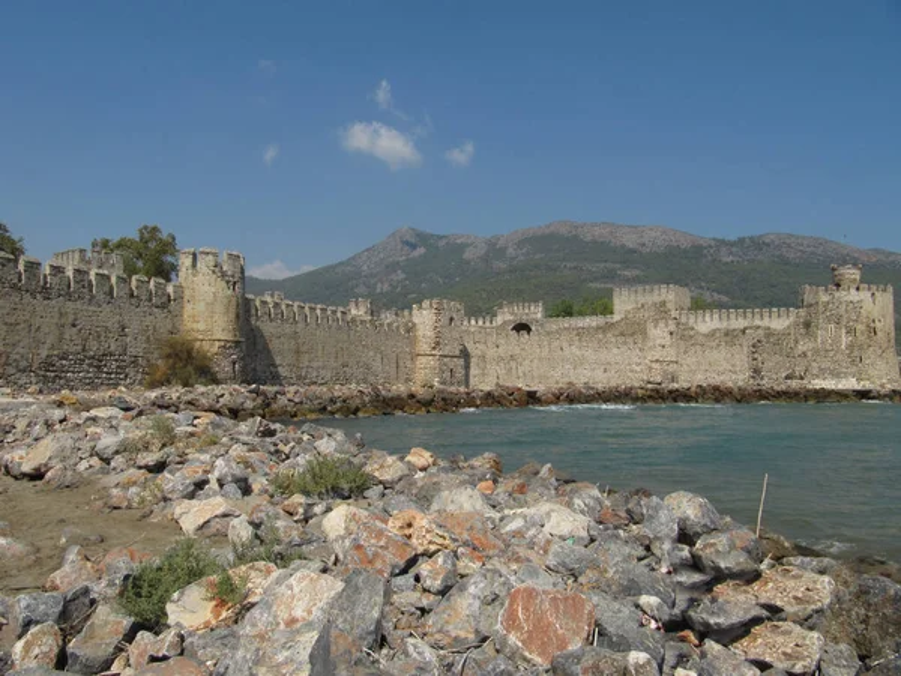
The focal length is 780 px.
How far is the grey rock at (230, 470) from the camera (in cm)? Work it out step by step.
Edges: (211, 472), (248, 472)
Physical size ≈ 33.7 cm
Size in the image = 248 - 211 = 37 px
Depth = focal length * physical size / size in the image = 780 * 33.7 / 37 = 710.4 cm
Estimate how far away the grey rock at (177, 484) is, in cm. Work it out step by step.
Edges: (163, 486), (196, 487)
Physical size ≈ 29.2 cm
Size in the image = sqrt((196 - 163)^2 + (487 - 486)^2) = 33 px
Depth = focal length * physical size / size in the image = 780 * 29.2 / 33 = 690.2 cm
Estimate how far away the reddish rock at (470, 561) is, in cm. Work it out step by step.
Edges: (466, 547), (466, 576)
Physical size ≈ 18.7 cm
Size in the image = 576 - 547 = 29 px
Depth = focal length * physical size / size in the image = 780 * 18.7 / 29 = 503.0 cm
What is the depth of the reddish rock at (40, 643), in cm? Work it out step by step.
Edges: (12, 647), (63, 647)
Physical size ≈ 25.5 cm
Size in the image = 63 - 12 = 51 px
Depth = focal length * physical size / size in the image = 780 * 25.5 / 51 = 390.0 cm
